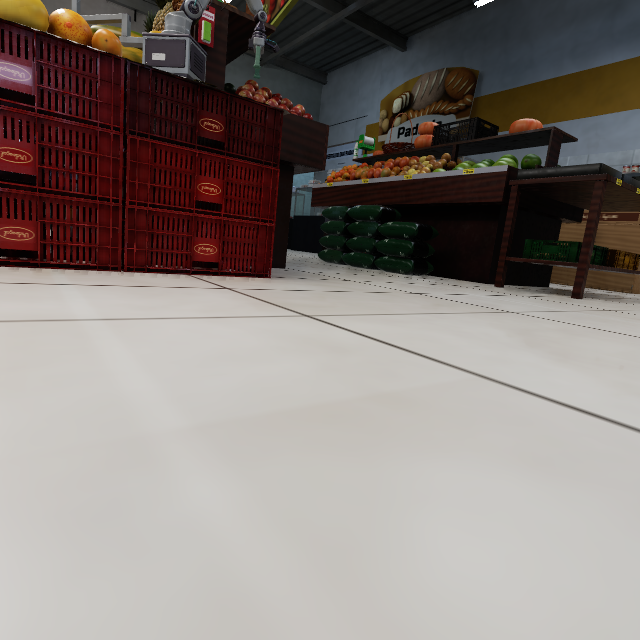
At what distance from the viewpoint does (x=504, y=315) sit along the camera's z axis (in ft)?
4.517

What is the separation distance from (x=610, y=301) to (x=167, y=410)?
3.144 metres

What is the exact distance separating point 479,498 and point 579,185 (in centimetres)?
307.7

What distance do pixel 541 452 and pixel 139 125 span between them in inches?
61.18

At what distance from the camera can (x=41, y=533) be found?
0.715ft

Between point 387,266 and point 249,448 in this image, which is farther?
point 387,266

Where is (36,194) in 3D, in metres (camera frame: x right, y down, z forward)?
(-0.884, -0.391, 1.299)

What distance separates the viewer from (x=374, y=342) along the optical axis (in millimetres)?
761

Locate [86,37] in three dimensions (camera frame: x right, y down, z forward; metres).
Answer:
(-0.758, -0.917, 1.352)

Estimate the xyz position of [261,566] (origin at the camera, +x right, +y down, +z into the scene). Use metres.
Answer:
(-0.030, 0.125, 0.211)

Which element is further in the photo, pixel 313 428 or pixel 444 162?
pixel 444 162

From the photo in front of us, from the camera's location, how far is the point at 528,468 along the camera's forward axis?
344 mm

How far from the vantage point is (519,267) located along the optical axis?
11.724 ft

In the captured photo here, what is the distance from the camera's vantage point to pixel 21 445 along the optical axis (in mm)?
299

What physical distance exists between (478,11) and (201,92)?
8.951 m

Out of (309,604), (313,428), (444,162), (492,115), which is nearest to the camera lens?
(309,604)

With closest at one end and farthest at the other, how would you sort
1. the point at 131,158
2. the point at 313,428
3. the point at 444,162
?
the point at 313,428, the point at 131,158, the point at 444,162

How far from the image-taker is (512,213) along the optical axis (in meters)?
2.967

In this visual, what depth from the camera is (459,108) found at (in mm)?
8290

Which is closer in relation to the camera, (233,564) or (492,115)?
(233,564)

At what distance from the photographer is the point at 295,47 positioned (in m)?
10.480

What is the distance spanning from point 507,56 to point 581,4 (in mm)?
1242

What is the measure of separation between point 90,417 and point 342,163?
11.817 m
